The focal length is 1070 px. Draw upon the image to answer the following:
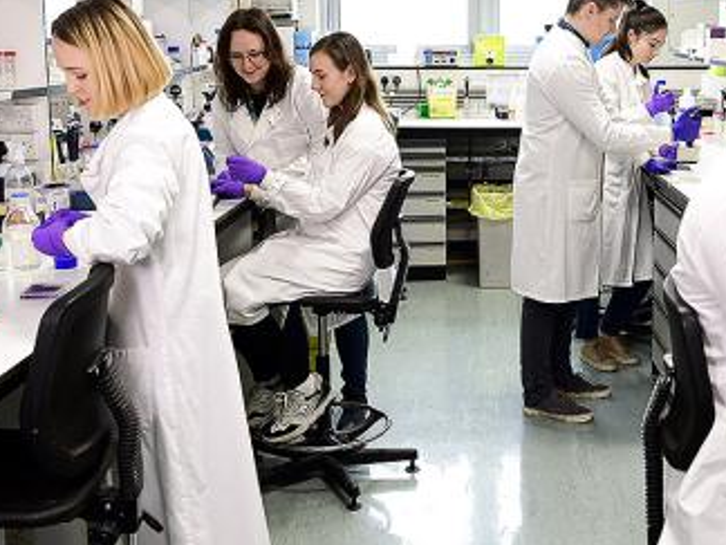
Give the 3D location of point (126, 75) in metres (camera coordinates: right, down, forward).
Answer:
(-0.47, -0.40, 2.22)

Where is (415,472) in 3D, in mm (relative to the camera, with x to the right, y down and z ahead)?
(174, 632, 3472)

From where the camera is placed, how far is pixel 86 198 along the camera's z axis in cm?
346

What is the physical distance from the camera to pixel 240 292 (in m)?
3.24

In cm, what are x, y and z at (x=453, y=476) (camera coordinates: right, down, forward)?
(29, 64, 343)

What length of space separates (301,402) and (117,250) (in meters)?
1.53

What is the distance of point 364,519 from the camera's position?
319 centimetres

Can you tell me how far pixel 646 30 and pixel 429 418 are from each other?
6.33 feet

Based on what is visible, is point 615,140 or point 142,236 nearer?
point 142,236

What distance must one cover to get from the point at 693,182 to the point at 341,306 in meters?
1.44

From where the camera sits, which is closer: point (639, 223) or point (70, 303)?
point (70, 303)

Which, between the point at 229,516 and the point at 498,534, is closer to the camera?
the point at 229,516

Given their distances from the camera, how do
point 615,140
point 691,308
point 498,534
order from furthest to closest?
point 615,140 > point 498,534 > point 691,308

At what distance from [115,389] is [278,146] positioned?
2097 mm

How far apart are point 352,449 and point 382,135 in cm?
99

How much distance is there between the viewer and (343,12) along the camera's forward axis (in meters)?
7.76

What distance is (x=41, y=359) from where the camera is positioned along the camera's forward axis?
6.02 feet

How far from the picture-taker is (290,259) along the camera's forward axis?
3.28 metres

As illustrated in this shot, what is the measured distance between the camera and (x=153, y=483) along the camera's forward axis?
2212 mm

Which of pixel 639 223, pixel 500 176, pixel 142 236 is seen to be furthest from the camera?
pixel 500 176

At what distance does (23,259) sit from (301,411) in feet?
3.38

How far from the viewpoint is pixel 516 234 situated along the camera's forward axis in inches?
154

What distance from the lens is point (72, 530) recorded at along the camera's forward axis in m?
2.36
